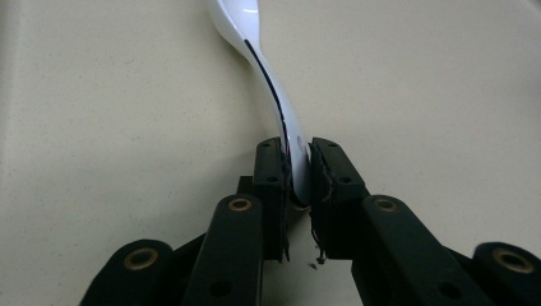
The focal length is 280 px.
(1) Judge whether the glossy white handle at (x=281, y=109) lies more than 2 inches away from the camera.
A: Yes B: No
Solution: A
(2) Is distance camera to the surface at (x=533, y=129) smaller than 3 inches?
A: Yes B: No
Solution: B
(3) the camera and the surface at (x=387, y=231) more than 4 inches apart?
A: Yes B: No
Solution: B
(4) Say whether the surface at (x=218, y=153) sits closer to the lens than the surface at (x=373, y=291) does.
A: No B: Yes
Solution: A
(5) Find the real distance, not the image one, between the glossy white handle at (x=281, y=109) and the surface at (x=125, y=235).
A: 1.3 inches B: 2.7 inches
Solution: B
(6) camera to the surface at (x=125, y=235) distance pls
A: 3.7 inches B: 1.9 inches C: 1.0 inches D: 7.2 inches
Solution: A
